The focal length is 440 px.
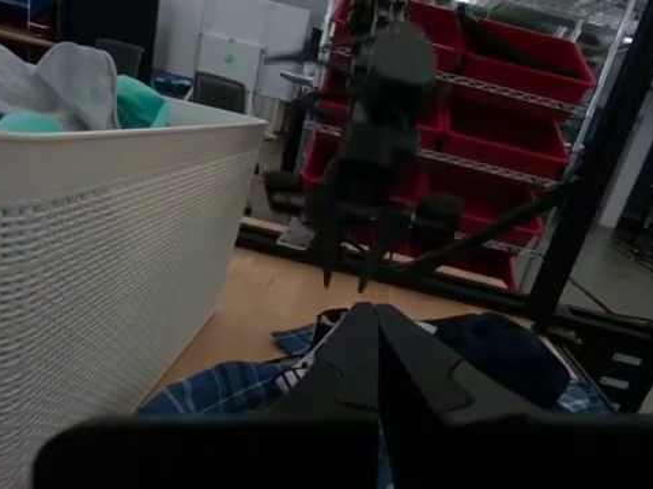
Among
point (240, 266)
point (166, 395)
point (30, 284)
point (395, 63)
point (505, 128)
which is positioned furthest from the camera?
point (505, 128)

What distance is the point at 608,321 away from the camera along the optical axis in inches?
28.02

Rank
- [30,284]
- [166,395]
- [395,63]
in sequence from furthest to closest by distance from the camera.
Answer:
[395,63]
[166,395]
[30,284]

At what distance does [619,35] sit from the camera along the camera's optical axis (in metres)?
2.249

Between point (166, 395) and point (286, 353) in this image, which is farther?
point (286, 353)

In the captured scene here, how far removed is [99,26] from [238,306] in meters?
3.347

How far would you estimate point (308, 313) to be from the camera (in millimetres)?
552

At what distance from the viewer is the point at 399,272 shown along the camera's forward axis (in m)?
0.710

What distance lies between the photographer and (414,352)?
7.7 cm

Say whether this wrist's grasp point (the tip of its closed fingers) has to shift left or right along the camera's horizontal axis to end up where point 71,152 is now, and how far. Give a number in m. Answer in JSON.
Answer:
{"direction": "left", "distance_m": 0.107}

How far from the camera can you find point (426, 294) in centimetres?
70.3

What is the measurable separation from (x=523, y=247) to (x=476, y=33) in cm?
98.6

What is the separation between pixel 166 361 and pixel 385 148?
0.859 feet

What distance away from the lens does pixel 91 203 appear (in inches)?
7.38

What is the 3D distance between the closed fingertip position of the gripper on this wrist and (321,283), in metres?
0.545

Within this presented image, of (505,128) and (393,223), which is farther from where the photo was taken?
(505,128)

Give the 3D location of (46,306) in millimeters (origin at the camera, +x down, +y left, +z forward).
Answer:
(26, 116, 184)

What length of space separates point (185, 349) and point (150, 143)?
0.263 metres

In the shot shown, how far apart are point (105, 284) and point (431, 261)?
1.838 ft

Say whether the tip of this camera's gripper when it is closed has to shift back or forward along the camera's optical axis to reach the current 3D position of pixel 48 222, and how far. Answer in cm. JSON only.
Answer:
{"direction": "forward", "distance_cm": 6.0}

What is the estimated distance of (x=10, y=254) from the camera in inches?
6.38

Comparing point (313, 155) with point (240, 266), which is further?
point (313, 155)

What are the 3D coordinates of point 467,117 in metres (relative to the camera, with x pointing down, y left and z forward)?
(-0.518, -0.574, 1.778)

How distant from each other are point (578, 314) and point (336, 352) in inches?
30.02

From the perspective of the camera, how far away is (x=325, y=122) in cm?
169.7

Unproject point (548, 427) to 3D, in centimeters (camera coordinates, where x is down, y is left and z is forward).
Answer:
(1.5, -1.8, 3.5)

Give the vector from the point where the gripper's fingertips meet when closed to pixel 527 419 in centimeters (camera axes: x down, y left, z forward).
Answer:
(-0.5, -0.5, -7.1)
